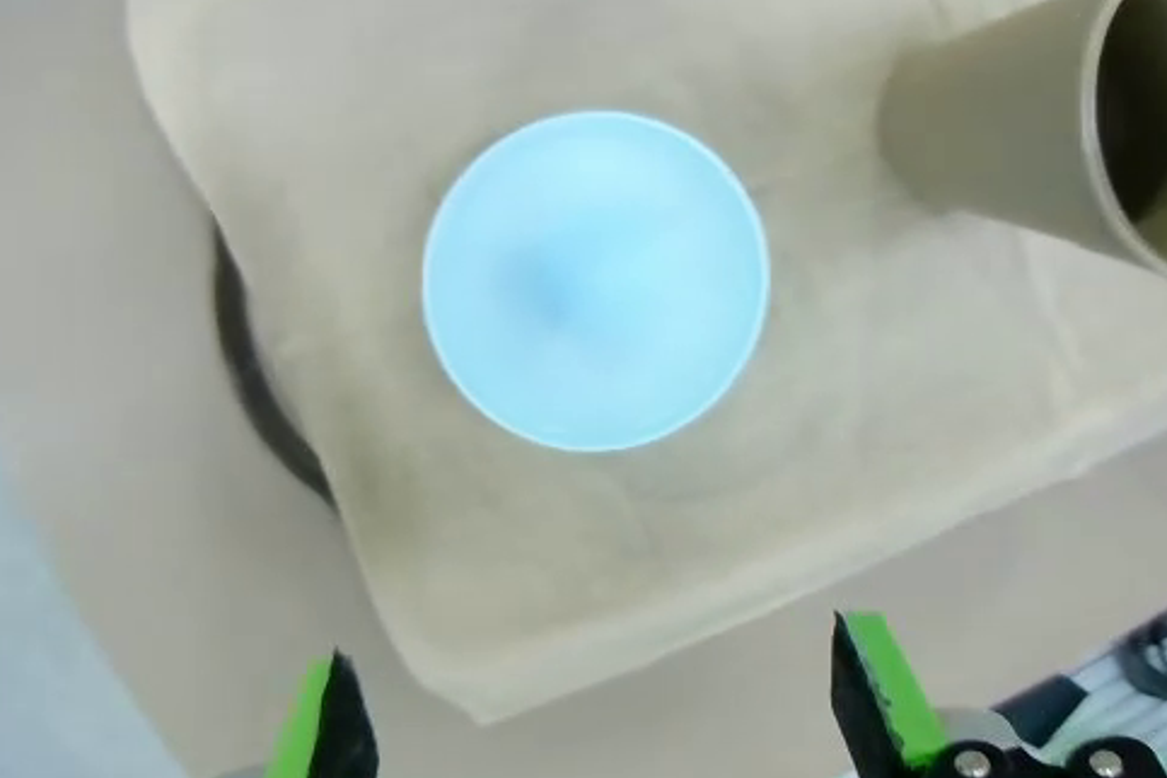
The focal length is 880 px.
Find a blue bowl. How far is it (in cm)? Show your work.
Position in the image: (595, 281)
Opposite edges: (424, 281), (769, 281)
Span in the image = 769 - 424 = 345 px
True span ~ 11.6 cm
Depth = focal length * true span / span in the image = 880 * 11.6 / 345 = 29.6 cm
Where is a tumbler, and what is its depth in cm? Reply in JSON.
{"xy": [1129, 119], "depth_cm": 26.7}
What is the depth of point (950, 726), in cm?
10.0
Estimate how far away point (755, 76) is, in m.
0.33
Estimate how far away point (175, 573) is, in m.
0.35
